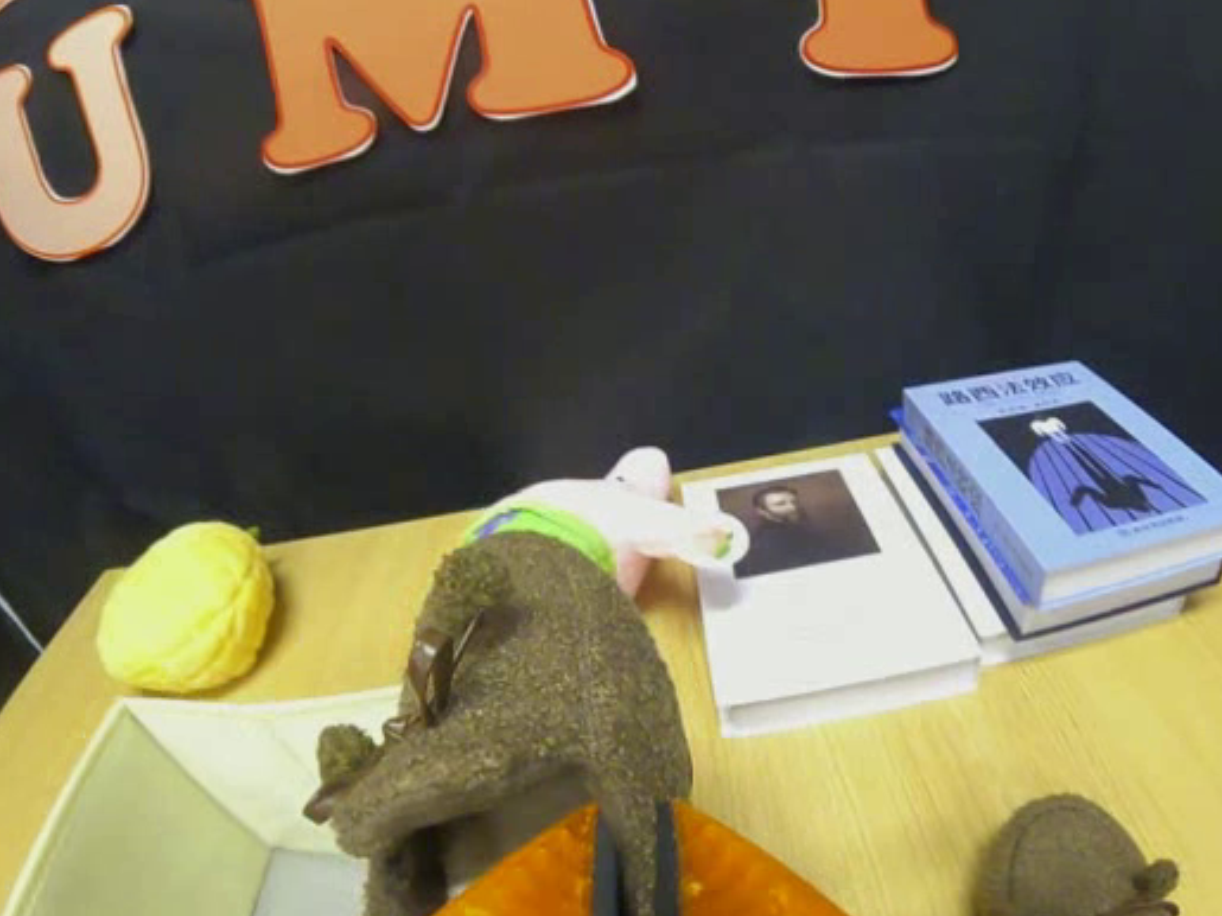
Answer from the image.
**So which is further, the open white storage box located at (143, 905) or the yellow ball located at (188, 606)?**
The yellow ball

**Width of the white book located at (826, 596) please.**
16.0 cm

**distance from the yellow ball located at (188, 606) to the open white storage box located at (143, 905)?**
32.1 cm

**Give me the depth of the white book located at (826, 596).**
48.0 cm

